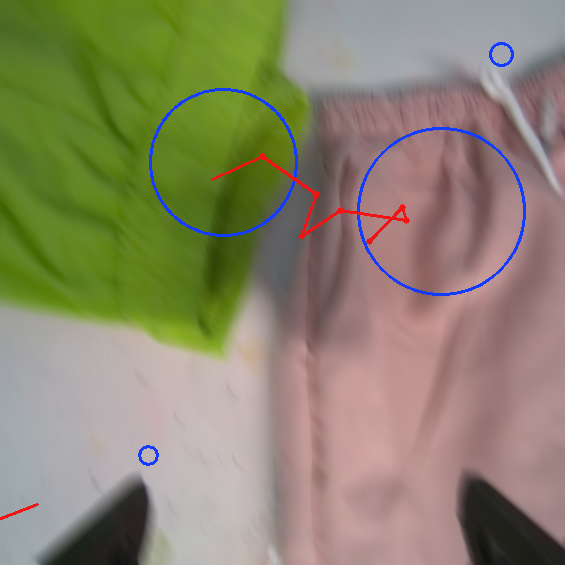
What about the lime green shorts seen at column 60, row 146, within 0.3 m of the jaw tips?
Yes

